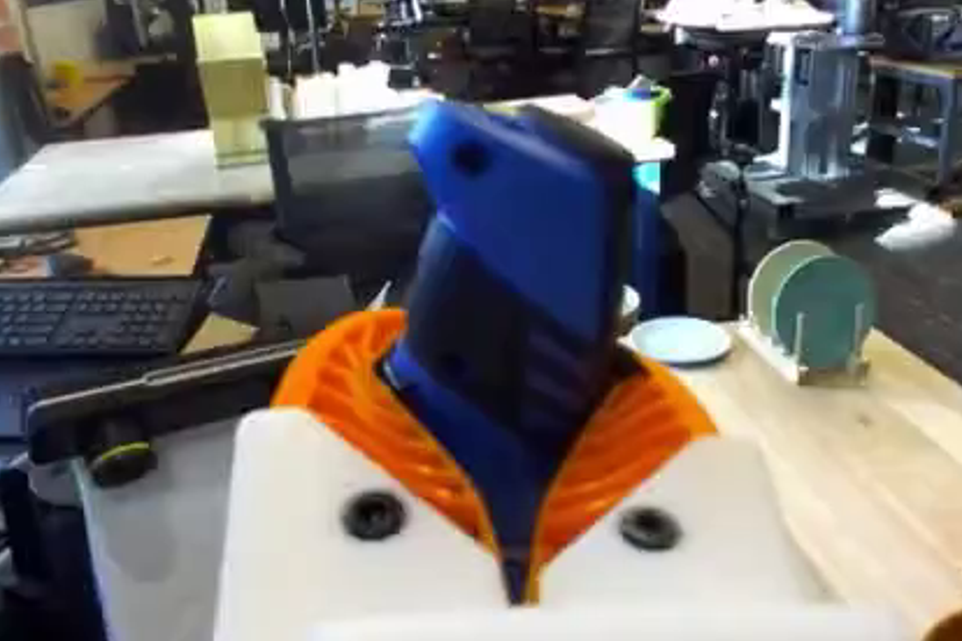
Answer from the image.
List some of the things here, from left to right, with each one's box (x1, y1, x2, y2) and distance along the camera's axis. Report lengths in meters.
yellow object: [193, 14, 270, 167], 2.365 m
black monitor: [265, 109, 432, 290], 2.130 m
light blue plate: [630, 316, 732, 367], 0.966 m
green plate: [746, 239, 832, 337], 0.894 m
green plate: [771, 253, 876, 369], 0.866 m

